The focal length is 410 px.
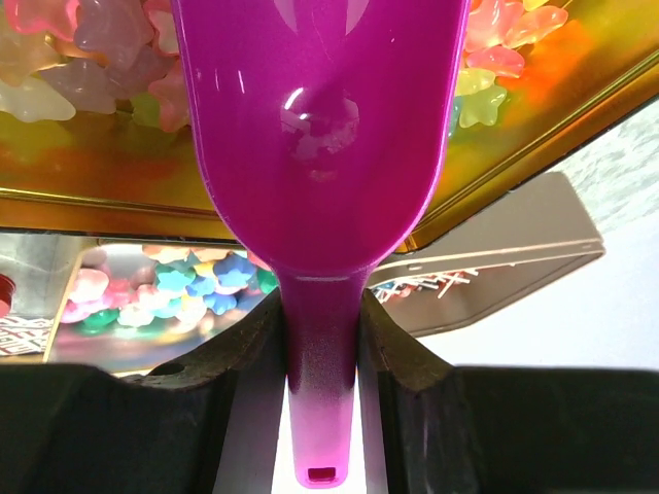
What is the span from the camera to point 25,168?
11.4 centimetres

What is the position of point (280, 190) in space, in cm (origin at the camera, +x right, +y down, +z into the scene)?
(-1.3, -1.3, 9.4)

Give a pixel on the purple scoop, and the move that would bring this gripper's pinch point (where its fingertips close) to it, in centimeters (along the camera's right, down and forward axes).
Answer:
[320,144], offset (0.2, -4.1, -5.9)

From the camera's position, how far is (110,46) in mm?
109

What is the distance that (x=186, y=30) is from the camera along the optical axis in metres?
0.078

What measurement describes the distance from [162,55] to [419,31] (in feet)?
0.247

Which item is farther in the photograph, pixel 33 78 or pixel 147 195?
pixel 147 195

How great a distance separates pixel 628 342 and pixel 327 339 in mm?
458

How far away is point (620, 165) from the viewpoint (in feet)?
0.944

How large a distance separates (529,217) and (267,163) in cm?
20.1

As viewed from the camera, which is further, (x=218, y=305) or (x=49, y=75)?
(x=218, y=305)

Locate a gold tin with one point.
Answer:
(577,83)

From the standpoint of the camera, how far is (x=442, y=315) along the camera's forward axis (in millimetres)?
403

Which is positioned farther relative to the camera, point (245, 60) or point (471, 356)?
point (471, 356)

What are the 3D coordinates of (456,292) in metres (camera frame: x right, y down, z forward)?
(0.119, 0.048, 0.405)

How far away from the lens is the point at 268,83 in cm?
8.4

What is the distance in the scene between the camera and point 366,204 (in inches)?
3.79

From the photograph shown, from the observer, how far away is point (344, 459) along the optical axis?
13.5cm

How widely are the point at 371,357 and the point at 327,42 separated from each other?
6.5 cm
